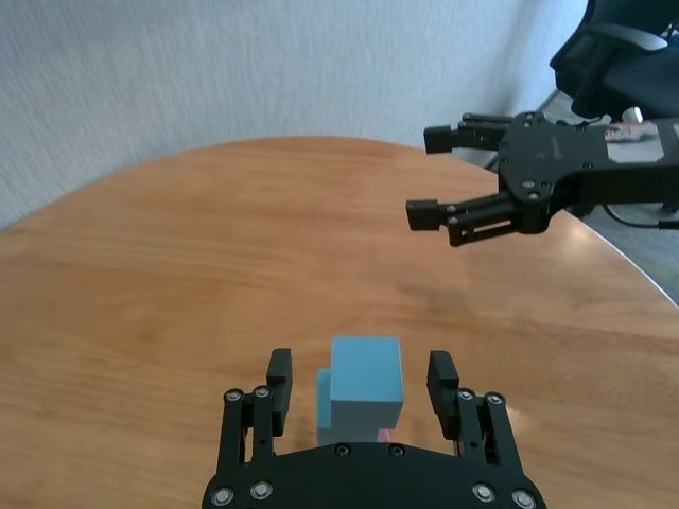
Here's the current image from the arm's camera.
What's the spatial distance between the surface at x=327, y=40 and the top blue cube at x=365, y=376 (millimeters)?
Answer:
585
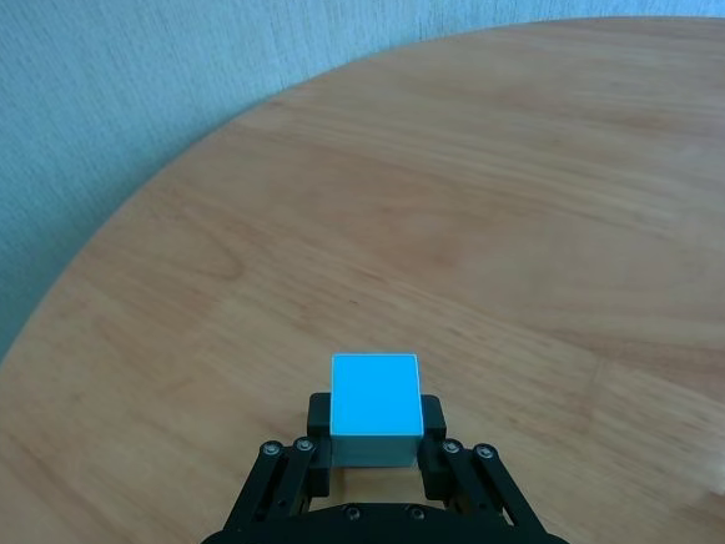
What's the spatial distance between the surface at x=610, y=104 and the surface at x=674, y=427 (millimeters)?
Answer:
209
